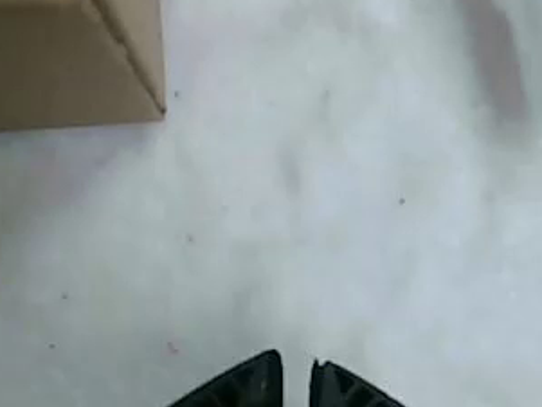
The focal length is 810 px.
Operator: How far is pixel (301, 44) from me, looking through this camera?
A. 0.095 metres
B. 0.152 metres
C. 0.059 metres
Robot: B
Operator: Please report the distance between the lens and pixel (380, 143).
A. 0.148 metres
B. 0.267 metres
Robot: A
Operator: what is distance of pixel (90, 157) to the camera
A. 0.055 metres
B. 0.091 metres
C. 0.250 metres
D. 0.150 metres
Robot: D
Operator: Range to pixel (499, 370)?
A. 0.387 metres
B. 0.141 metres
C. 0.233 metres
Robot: B
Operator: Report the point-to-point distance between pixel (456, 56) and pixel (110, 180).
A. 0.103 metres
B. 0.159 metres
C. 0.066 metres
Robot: C
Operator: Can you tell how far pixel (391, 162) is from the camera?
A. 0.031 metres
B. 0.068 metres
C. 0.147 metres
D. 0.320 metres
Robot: C
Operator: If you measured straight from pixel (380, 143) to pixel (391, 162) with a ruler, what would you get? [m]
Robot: 0.004 metres
